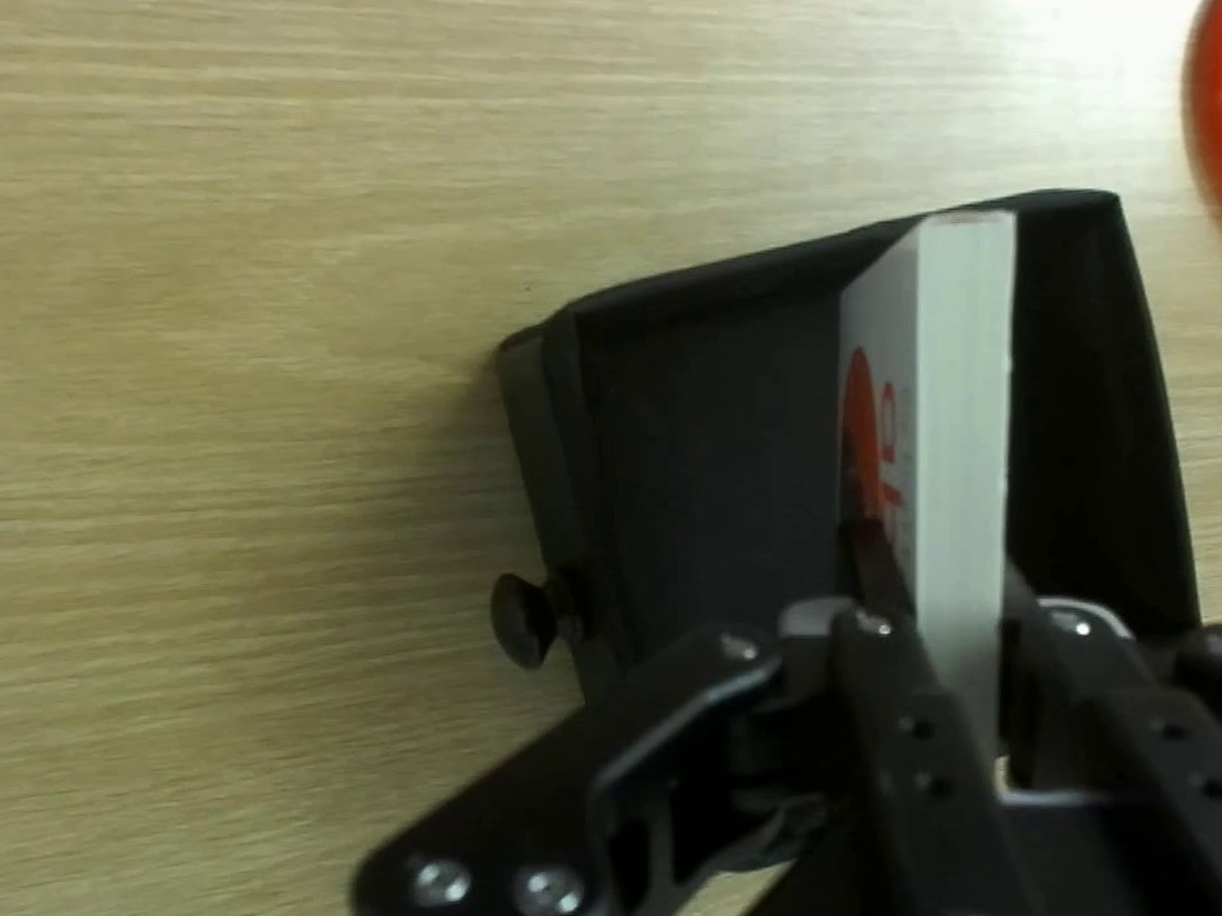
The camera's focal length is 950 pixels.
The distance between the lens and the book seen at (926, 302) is 13 cm.
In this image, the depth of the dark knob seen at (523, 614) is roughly 23 cm.
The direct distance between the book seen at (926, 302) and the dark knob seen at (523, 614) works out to 14 cm.
